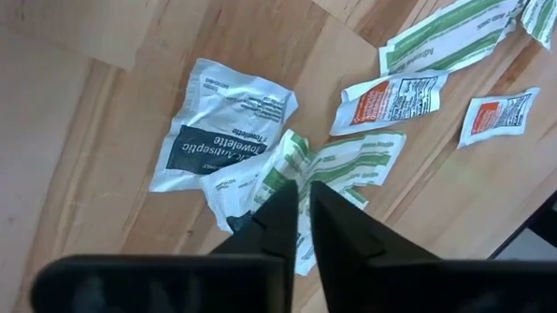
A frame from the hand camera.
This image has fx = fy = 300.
1. How far forward, along the gripper's axis, is the crumpled green-and-white packet located at column 337, row 163 from the tips of the jaws, in cm?
4.3
2. The crumpled green-and-white packet located at column 337, row 163 is on the left or the right of the end effector?
right
